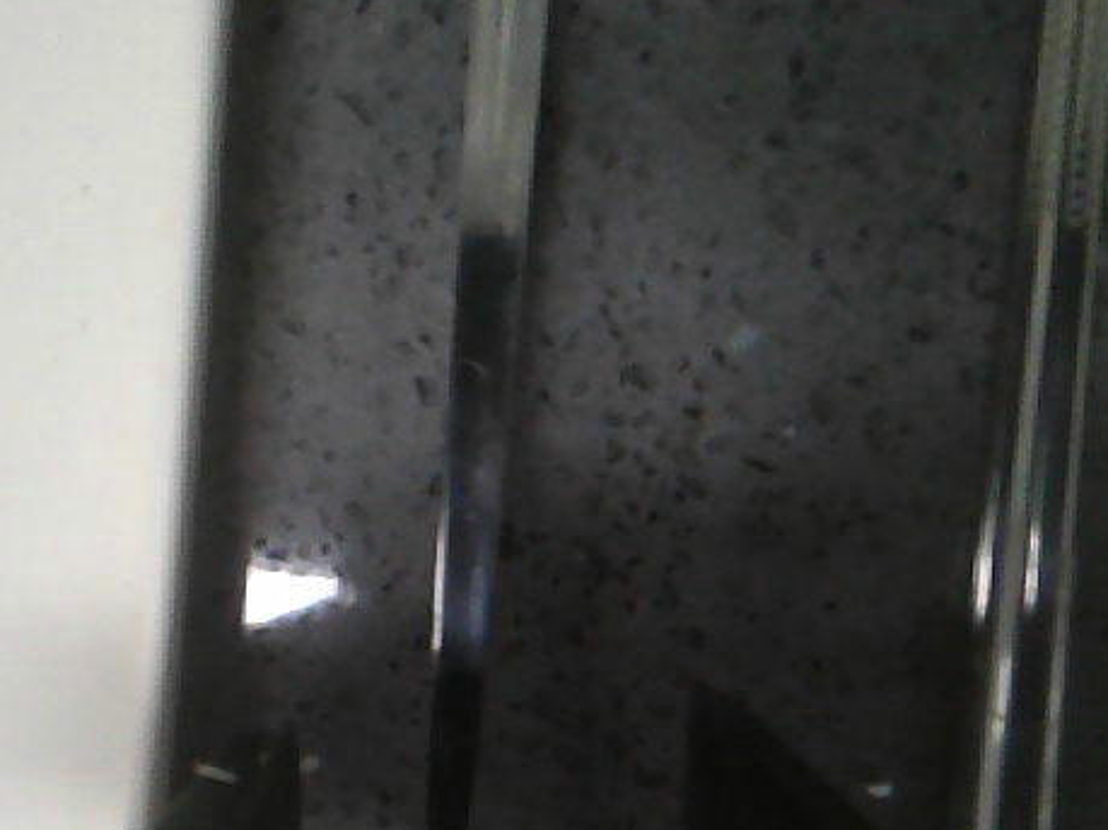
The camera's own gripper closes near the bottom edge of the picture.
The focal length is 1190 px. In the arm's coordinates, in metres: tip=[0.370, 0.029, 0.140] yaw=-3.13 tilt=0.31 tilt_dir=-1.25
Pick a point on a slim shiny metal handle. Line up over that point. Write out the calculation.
Slim shiny metal handle: at (1022, 601)
Spot straight below the gripper: (525, 737)
Offset right in the picture ≈ 0.056 m
Offset up in the picture ≈ 0.016 m
Picture right, in the arm's axes = (cos(yaw), sin(yaw)) = (cos(-3.13), sin(-3.13)) = (-1.000, -0.012)
Picture up, in the arm's axes = (-sin(yaw), cos(yaw)) = (0.012, -1.000)
Move = offset right × picture right + offset up × picture up = 0.056 × (-1.000, -0.012) + 0.016 × (0.012, -1.000) = (-0.056, -0.017) m
Goal = tip + move = (0.370, 0.029) + (-0.056, -0.017) = (0.314, 0.012) m
Length of the move = √((-0.056)² + (-0.017)²) = 0.059 m
Lined up before moving (within 0.02 m)? 0.059 ≥ 0.02, so no
